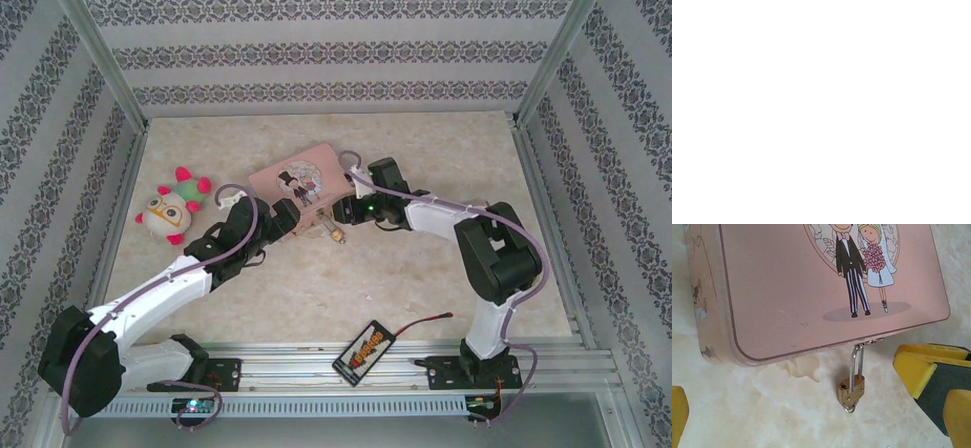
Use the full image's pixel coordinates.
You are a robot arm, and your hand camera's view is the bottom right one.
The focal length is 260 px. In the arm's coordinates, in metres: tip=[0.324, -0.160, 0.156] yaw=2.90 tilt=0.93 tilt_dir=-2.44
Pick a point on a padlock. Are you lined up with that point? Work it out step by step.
Padlock: pixel (851, 391)
Spot straight below the gripper: (703, 386)
Gap right in the image: about 0.142 m
Gap up in the image: about -0.007 m
Image right, in the arm's axes = (cos(yaw), sin(yaw)) = (cos(2.90), sin(2.90)) = (-0.971, 0.239)
Image up, in the arm's axes = (-sin(yaw), cos(yaw)) = (-0.239, -0.971)
Move = gap right * image right + gap up * image up = 0.142 * (-0.971, 0.239) + (-0.007) * (-0.239, -0.971) = (-0.136, 0.041) m
New position = tip + move = (0.324, -0.160) + (-0.136, 0.041) = (0.188, -0.119) m
Distance to move = sqrt((-0.136)^2 + 0.041^2) = 0.142 m
Lined up (within 0.02 m)? 0.142 >= 0.02, so no
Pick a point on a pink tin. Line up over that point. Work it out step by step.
Pink tin: pixel (806, 266)
Spot straight below the gripper: (703, 386)
Gap right in the image: about 0.034 m
Gap up in the image: about 0.080 m
Image right, in the arm's axes = (cos(yaw), sin(yaw)) = (cos(2.90), sin(2.90)) = (-0.971, 0.239)
Image up, in the arm's axes = (-sin(yaw), cos(yaw)) = (-0.239, -0.971)
Move = gap right * image right + gap up * image up = 0.034 * (-0.971, 0.239) + 0.080 * (-0.239, -0.971) = (-0.052, -0.070) m
New position = tip + move = (0.324, -0.160) + (-0.052, -0.070) = (0.272, -0.230) m
Distance to move = sqrt((-0.052)^2 + (-0.070)^2) = 0.087 m
Already lined up (within 0.02 m)? 0.087 >= 0.02, so no
